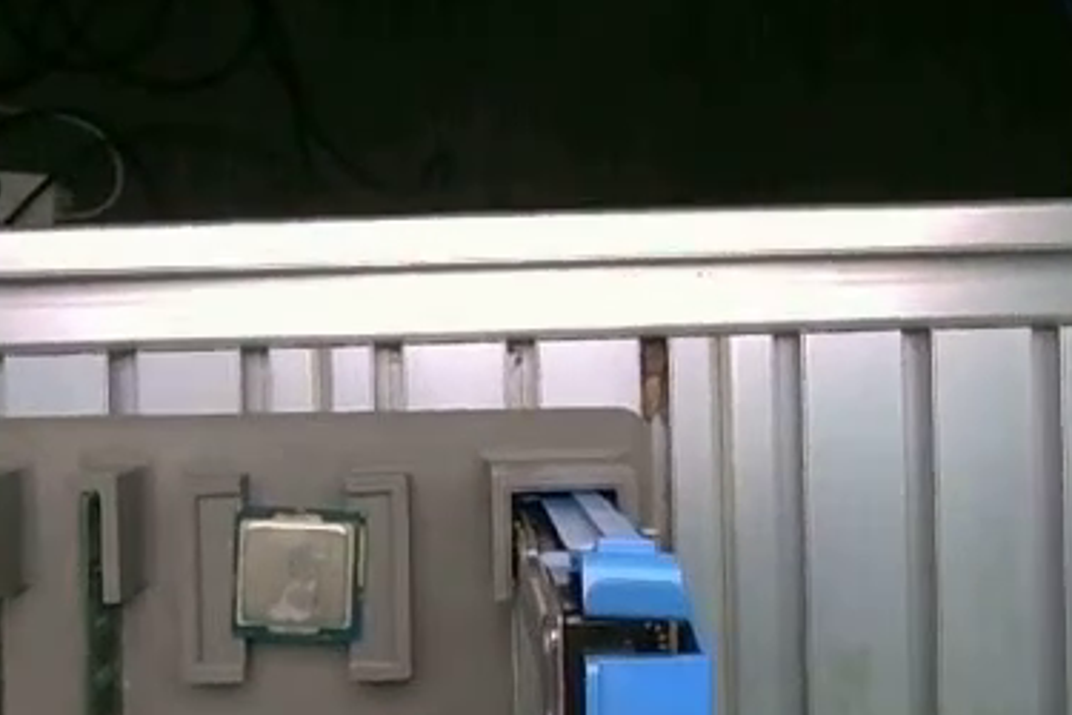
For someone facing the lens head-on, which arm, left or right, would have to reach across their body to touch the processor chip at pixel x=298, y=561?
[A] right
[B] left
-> B
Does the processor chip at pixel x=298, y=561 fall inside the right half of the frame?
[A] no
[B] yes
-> A
